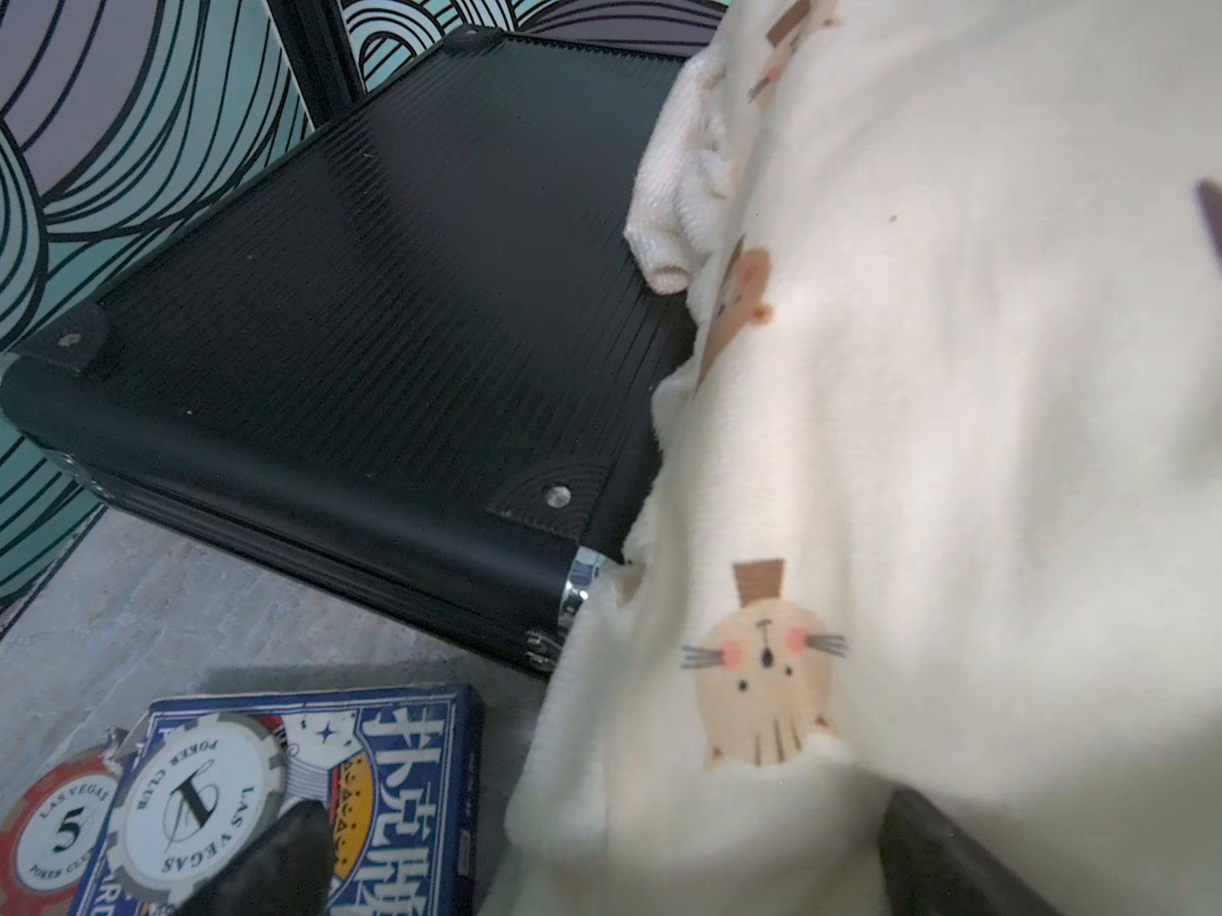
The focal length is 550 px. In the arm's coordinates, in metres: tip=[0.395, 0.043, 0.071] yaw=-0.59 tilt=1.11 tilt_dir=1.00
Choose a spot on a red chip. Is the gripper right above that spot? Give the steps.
Red chip: at (43, 839)
Going straight down, the gripper lands at: (609, 815)
Offset right in the image: about -0.159 m
Offset up in the image: about 0.003 m
Image right, in the arm's axes = (cos(yaw), sin(yaw)) = (cos(-0.59), sin(-0.59)) = (0.831, -0.556)
Image up, in the arm's axes = (-sin(yaw), cos(yaw)) = (0.556, 0.831)
Move = offset right * image right + offset up * image up = -0.159 * (0.831, -0.556) + 0.003 * (0.556, 0.831) = (-0.130, 0.091) m
Target = tip + move = (0.395, 0.043) + (-0.130, 0.091) = (0.265, 0.134) m
Distance to move = sqrt((-0.130)^2 + 0.091^2) = 0.159 m
Lined up (within 0.02 m)? 0.159 >= 0.02, so no
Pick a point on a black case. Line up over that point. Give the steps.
Black case: at (375, 341)
Going straight down, the gripper lands at: (609, 815)
Offset right in the image: about -0.072 m
Offset up in the image: about 0.124 m
Image right, in the arm's axes = (cos(yaw), sin(yaw)) = (cos(-0.59), sin(-0.59)) = (0.831, -0.556)
Image up, in the arm's axes = (-sin(yaw), cos(yaw)) = (0.556, 0.831)
Move = offset right * image right + offset up * image up = -0.072 * (0.831, -0.556) + 0.124 * (0.556, 0.831) = (0.009, 0.143) m
Target = tip + move = (0.395, 0.043) + (0.009, 0.143) = (0.404, 0.186) m
Distance to move = sqrt(0.009^2 + 0.143^2) = 0.143 m
Lined up before moving (within 0.02 m)? 0.143 >= 0.02, so no
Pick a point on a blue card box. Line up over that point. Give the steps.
Blue card box: at (408, 784)
Going straight down, the gripper lands at: (609, 815)
Offset right in the image: about -0.052 m
Offset up in the image: about 0.013 m
Image right, in the arm's axes = (cos(yaw), sin(yaw)) = (cos(-0.59), sin(-0.59)) = (0.831, -0.556)
Image up, in the arm's axes = (-sin(yaw), cos(yaw)) = (0.556, 0.831)
Move = offset right * image right + offset up * image up = -0.052 * (0.831, -0.556) + 0.013 * (0.556, 0.831) = (-0.036, 0.040) m
Target = tip + move = (0.395, 0.043) + (-0.036, 0.040) = (0.359, 0.083) m
Distance to move = sqrt((-0.036)^2 + 0.040^2) = 0.054 m
Lined up before moving (within 0.02 m)? 0.054 >= 0.02, so no
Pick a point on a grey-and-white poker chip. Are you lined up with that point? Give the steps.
Grey-and-white poker chip: at (191, 810)
Going straight down, the gripper lands at: (609, 815)
Offset right in the image: about -0.106 m
Offset up in the image: about 0.007 m
Image right, in the arm's axes = (cos(yaw), sin(yaw)) = (cos(-0.59), sin(-0.59)) = (0.831, -0.556)
Image up, in the arm's axes = (-sin(yaw), cos(yaw)) = (0.556, 0.831)
Move = offset right * image right + offset up * image up = -0.106 * (0.831, -0.556) + 0.007 * (0.556, 0.831) = (-0.084, 0.065) m
Target = tip + move = (0.395, 0.043) + (-0.084, 0.065) = (0.311, 0.108) m
Distance to move = sqrt((-0.084)^2 + 0.065^2) = 0.106 m
Lined up (within 0.02 m)? 0.106 >= 0.02, so no
